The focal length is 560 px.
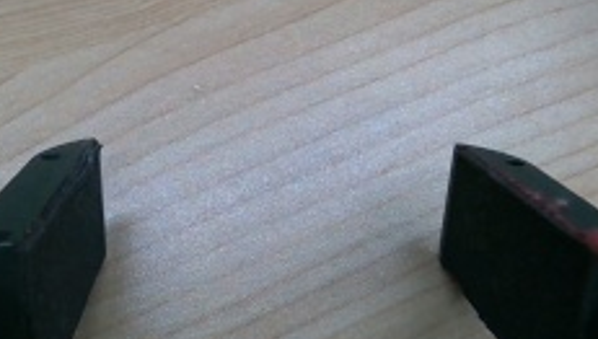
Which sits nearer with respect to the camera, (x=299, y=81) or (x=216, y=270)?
(x=216, y=270)

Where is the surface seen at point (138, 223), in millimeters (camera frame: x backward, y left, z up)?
(-109, 32, -11)

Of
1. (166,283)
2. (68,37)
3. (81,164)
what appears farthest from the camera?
(68,37)

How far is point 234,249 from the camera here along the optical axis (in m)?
0.109

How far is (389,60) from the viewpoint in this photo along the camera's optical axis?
13.5 cm

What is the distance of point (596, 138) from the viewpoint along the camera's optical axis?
0.132 metres

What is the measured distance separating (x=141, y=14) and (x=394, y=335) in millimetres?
92

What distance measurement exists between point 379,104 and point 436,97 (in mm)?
13

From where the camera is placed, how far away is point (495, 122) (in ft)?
0.429

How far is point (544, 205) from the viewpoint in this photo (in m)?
0.075

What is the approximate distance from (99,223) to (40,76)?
51 millimetres

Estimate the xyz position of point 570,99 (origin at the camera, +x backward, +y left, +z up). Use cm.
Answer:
(-13.7, -6.1, 1.6)

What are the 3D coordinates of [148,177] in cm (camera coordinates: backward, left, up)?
(-11.4, 3.1, -0.2)

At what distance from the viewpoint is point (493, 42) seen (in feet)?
0.465

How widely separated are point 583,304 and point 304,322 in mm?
49

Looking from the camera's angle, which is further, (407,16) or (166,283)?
(407,16)

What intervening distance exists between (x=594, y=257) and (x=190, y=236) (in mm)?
68

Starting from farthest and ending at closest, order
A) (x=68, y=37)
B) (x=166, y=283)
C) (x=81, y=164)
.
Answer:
(x=68, y=37)
(x=166, y=283)
(x=81, y=164)

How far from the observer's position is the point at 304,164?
12.0 cm

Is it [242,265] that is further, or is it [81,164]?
[242,265]

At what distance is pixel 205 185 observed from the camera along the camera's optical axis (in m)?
0.114

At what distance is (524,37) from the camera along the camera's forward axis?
0.143 meters

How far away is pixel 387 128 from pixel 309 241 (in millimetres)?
32
